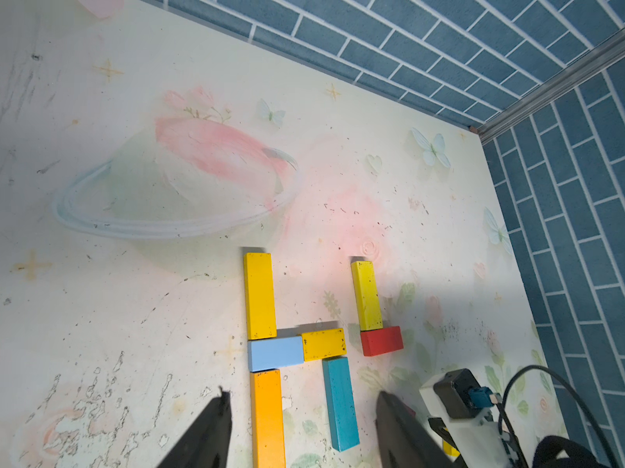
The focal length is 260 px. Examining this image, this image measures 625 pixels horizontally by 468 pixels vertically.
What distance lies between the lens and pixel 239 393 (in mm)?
260

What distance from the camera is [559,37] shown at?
50.8cm

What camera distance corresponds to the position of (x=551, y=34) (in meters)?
0.498

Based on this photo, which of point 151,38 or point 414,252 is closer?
point 151,38

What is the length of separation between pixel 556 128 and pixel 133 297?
83.9 cm

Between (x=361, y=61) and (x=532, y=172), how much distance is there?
0.476 meters

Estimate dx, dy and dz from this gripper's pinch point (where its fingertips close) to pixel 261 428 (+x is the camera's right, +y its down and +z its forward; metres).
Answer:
(-0.047, 0.124, 0.156)

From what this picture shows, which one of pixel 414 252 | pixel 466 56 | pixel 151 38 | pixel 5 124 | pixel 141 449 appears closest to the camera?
pixel 141 449

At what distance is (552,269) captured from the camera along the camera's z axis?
596 mm

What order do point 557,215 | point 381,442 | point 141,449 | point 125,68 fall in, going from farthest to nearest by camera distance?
1. point 557,215
2. point 125,68
3. point 141,449
4. point 381,442

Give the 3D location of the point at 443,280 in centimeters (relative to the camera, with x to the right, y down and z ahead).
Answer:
(23.0, 7.8, 46.6)

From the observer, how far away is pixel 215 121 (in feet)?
1.121

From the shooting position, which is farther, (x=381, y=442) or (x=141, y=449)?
(x=141, y=449)

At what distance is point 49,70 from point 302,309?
1.171 ft

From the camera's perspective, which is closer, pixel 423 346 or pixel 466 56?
pixel 423 346

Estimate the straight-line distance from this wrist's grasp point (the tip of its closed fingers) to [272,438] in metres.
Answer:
0.210

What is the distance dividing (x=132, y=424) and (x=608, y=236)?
2.645 feet

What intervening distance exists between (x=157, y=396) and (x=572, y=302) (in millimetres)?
765

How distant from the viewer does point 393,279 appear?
0.408 metres

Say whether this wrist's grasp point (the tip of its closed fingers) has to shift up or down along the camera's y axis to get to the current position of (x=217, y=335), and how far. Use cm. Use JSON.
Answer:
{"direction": "down", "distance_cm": 4.4}

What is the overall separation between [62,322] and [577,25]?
83.2 cm

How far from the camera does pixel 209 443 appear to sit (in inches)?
2.65

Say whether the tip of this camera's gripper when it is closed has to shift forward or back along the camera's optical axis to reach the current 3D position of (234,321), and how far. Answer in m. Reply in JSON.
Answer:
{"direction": "forward", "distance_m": 0.187}

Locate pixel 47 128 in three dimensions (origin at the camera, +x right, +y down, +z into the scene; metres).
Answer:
(-0.257, -0.096, 0.252)

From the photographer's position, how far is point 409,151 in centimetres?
52.7

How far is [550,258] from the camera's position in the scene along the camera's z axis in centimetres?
59.9

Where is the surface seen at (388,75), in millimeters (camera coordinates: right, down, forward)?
(146, -287, 532)
